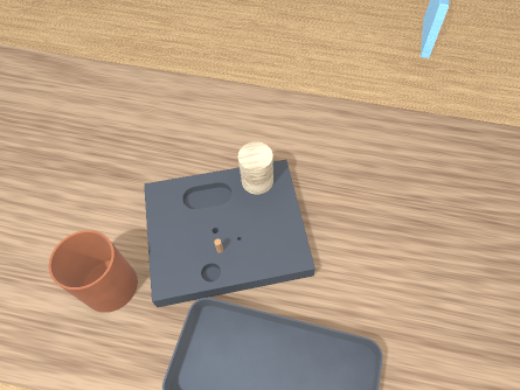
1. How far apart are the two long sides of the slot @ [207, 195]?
approx. 1.5 in
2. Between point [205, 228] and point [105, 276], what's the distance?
approx. 5.8 in
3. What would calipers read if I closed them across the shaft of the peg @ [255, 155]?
approx. 1.8 in
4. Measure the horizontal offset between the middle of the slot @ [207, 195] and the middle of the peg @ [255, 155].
approx. 3.0 in
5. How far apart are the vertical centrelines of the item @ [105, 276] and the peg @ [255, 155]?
approx. 9.7 in
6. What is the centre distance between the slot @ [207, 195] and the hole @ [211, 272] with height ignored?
approx. 4.6 in
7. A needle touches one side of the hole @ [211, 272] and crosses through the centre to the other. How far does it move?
approx. 1.0 in
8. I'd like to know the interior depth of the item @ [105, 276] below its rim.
approx. 3.5 in
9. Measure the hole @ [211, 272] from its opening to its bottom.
approx. 0.5 in
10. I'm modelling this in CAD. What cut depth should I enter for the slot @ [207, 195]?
approx. 0.5 in
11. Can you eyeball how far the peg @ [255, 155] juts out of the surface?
approx. 2.5 in
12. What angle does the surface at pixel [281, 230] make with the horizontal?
approx. 0°
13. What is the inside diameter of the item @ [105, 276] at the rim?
approx. 2.7 in
